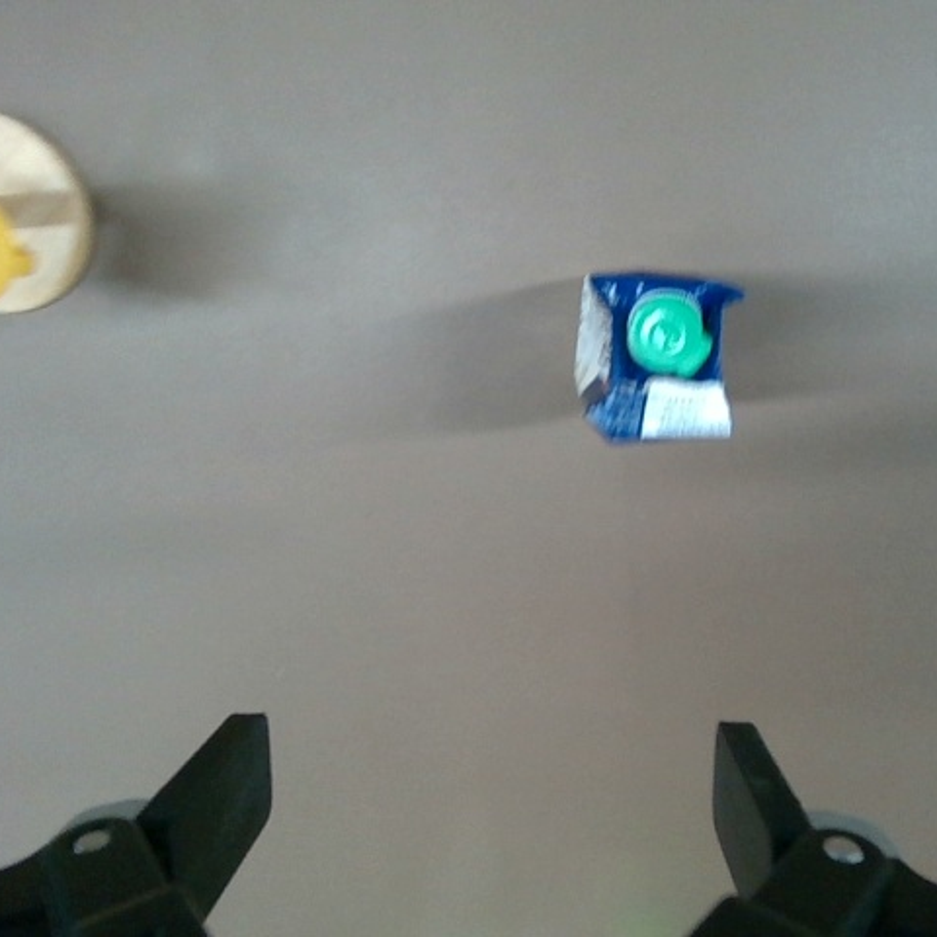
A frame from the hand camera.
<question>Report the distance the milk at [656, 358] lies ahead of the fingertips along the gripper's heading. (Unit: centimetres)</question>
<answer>16.7</answer>
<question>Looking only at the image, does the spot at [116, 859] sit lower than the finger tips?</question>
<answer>yes</answer>
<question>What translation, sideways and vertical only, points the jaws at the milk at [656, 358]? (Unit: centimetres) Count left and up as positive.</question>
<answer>-5.9, 9.8</answer>
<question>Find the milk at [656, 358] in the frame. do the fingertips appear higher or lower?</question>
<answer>lower</answer>
